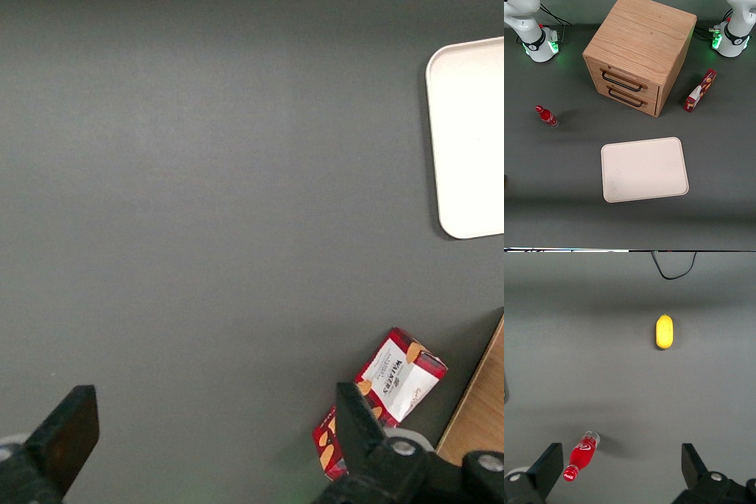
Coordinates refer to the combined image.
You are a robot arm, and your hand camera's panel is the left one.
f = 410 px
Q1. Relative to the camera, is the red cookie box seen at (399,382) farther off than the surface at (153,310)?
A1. no

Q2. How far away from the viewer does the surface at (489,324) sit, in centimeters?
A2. Approximately 60.9 cm.

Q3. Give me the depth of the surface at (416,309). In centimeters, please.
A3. Estimated at 60.8 cm.

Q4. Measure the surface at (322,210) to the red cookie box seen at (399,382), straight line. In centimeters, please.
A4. Just about 25.5 cm.

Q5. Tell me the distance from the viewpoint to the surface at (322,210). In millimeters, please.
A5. Approximately 594 mm.

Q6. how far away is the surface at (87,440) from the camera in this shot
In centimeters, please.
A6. About 13.7 cm from the camera.

